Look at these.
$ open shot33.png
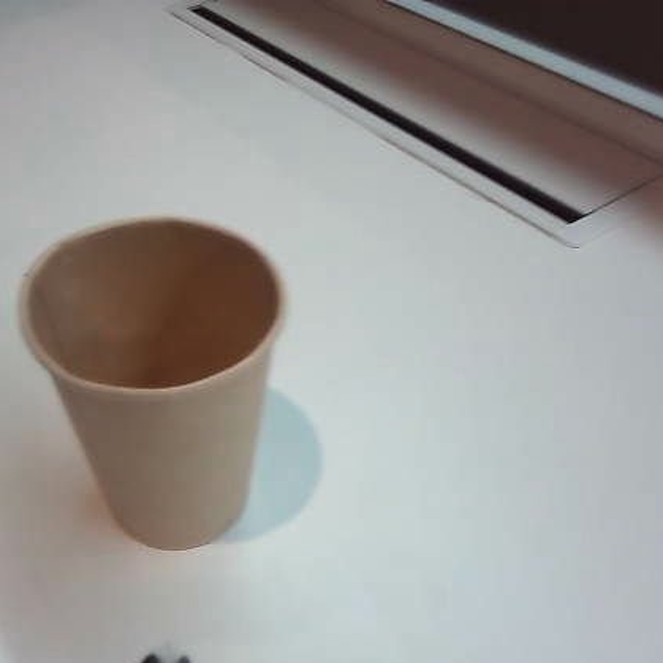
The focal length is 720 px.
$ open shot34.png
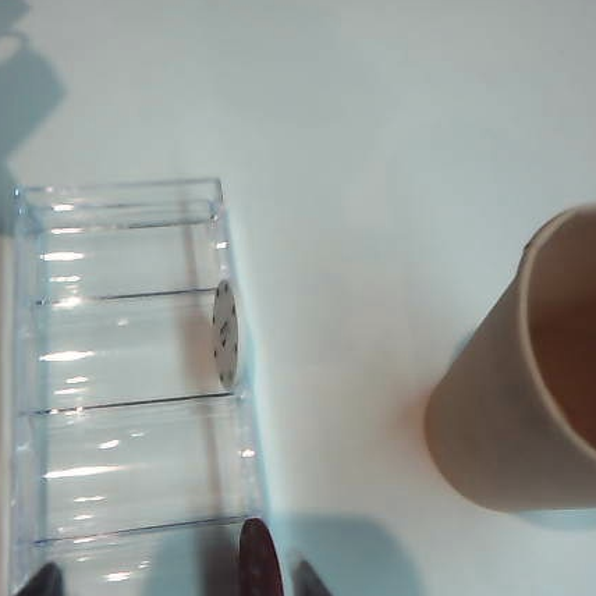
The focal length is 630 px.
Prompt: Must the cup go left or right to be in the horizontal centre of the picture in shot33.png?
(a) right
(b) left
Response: (a) right

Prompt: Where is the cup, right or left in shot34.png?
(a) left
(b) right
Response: (b) right

